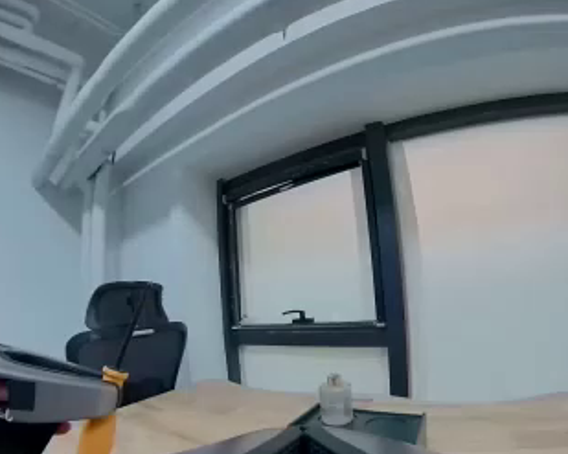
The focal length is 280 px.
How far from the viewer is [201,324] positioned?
4.160ft

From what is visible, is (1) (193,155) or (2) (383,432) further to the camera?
(1) (193,155)

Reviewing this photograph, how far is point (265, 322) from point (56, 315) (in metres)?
1.41

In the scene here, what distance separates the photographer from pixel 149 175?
5.221 ft

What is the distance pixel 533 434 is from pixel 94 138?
196.3 cm

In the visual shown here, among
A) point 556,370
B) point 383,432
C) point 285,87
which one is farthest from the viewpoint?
point 285,87

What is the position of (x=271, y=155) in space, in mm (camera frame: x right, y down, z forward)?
(-64, -351, 1375)

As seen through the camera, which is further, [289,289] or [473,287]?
[289,289]

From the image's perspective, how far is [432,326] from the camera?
3.020 ft

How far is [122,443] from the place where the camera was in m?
0.50

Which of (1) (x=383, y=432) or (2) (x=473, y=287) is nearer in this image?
(1) (x=383, y=432)

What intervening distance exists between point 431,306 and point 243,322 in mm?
914

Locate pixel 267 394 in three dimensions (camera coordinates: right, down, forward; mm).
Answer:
(-64, 544, 805)

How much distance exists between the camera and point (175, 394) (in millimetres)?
869

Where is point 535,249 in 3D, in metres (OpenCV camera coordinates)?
(0.900, 0.038, 0.774)

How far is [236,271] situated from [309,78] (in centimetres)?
96.3

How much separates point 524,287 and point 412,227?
1.596 feet

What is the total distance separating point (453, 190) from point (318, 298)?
72.4 cm

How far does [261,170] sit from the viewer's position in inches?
57.25

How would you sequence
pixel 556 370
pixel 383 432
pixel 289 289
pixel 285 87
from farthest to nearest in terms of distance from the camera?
1. pixel 289 289
2. pixel 285 87
3. pixel 556 370
4. pixel 383 432

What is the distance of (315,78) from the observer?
1.04 meters

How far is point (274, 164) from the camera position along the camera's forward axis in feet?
4.63

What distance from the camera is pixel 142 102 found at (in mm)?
1138
